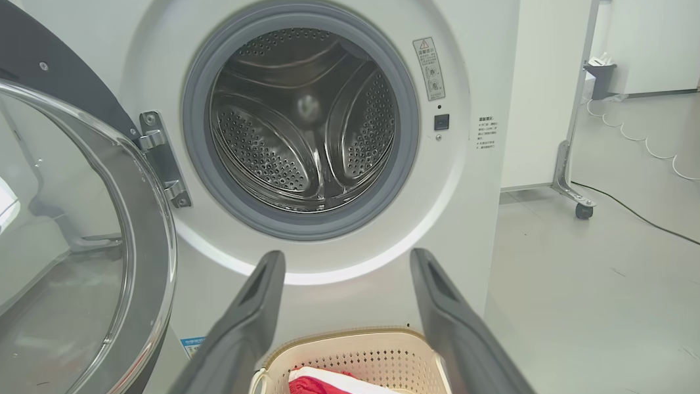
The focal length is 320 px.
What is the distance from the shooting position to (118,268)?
0.32 m

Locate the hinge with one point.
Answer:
(164, 160)

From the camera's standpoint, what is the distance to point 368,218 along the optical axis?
497mm

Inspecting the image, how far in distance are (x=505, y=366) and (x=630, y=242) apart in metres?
1.16

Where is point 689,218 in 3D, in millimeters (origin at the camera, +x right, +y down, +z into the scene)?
(1085, 68, 1007)

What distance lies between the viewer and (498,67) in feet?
1.35

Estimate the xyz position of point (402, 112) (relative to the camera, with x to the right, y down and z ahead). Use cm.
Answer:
(7.0, -11.2, 43.7)

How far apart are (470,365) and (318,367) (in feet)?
1.72

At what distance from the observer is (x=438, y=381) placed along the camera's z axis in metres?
0.45

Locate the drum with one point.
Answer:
(309, 123)

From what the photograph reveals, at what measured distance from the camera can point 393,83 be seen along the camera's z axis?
0.42 m

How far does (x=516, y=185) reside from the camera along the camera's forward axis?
116.8 cm

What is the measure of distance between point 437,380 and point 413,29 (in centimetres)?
47.8

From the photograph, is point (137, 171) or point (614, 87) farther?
point (614, 87)

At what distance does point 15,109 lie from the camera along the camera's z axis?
8.77 inches

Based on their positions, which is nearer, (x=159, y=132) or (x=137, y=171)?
(x=137, y=171)

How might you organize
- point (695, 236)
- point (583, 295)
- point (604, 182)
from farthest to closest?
point (604, 182), point (695, 236), point (583, 295)

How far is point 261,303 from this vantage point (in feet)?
0.27

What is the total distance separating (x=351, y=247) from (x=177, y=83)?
0.34 metres
